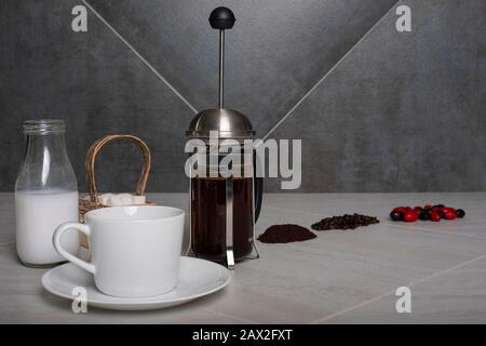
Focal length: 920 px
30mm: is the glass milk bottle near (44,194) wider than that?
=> Yep.
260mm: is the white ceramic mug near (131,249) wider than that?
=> Nope.
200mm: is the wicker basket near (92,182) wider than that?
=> Nope.
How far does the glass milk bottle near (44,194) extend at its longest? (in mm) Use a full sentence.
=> From one end to the other, the glass milk bottle near (44,194) is roughly 149mm.
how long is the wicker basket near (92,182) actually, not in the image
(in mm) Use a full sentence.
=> A ruler laid along the wicker basket near (92,182) would read about 130mm.
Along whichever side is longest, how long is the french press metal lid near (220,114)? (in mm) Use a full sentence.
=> The length of the french press metal lid near (220,114) is about 133mm.
